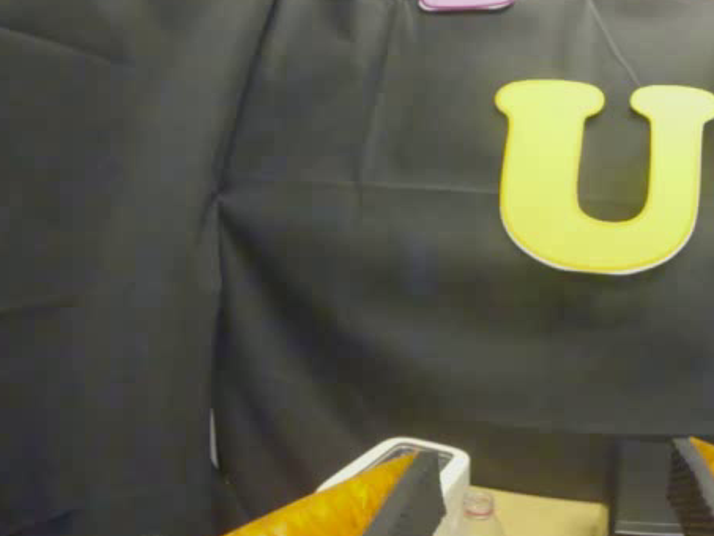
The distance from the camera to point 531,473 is 0.775m.
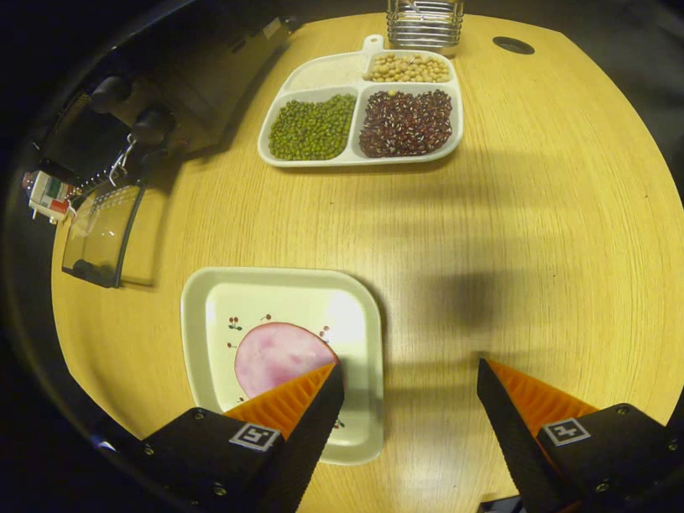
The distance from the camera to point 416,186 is 0.181m.
